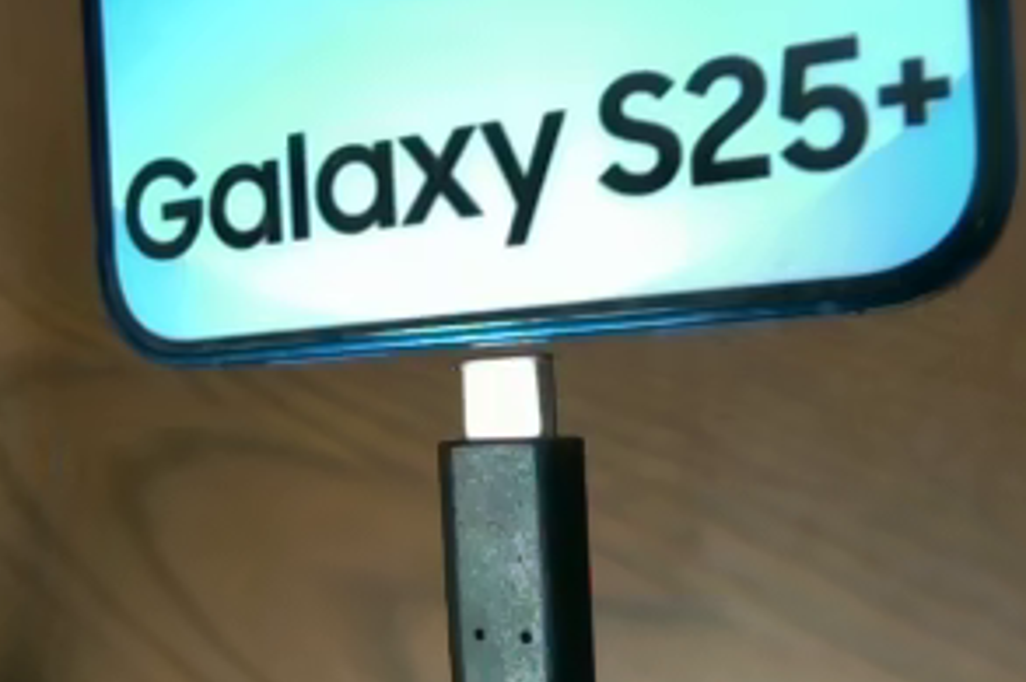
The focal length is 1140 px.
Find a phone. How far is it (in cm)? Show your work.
Location: (555, 68)
Opposite edges: (91, 90), (1007, 50)
Size in the image = sqrt((1007 - 91)^2 + (90 - 50)^2) = 917 px
Actual size ≈ 6.5 cm
Depth = focal length * actual size / size in the image = 1140 * 6.5 / 917 = 8.1 cm
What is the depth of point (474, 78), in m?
0.08
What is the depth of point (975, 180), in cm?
6.5
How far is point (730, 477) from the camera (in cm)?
28.3
